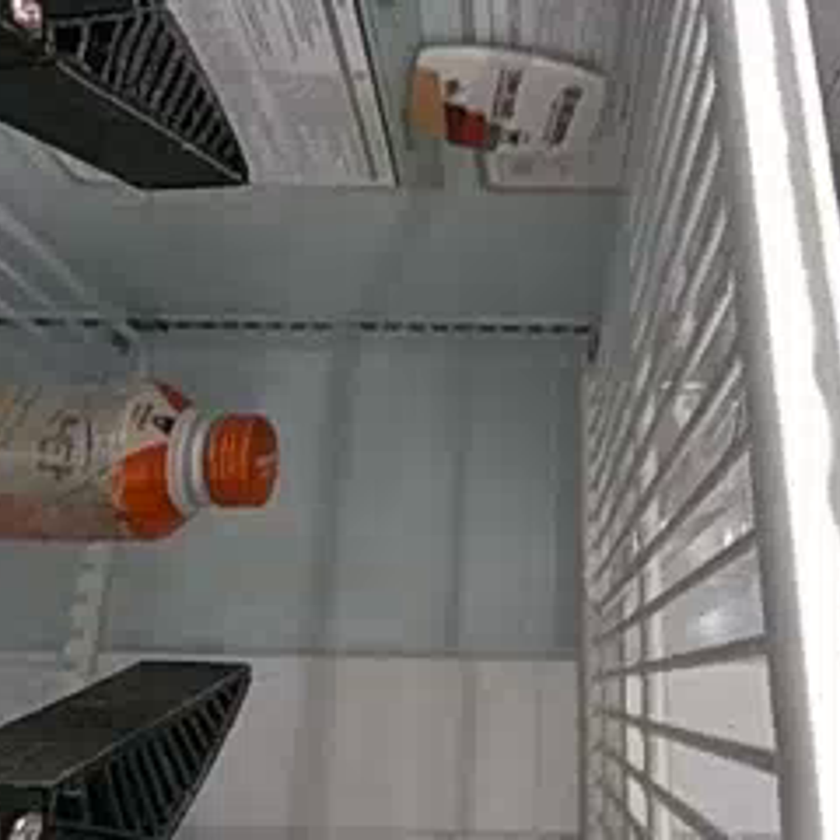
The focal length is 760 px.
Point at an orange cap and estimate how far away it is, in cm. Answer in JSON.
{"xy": [243, 456], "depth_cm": 29.4}
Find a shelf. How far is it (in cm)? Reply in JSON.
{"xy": [824, 421], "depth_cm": 9.9}
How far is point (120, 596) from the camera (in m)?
0.433
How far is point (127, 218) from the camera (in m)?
0.359
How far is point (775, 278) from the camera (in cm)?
10.6
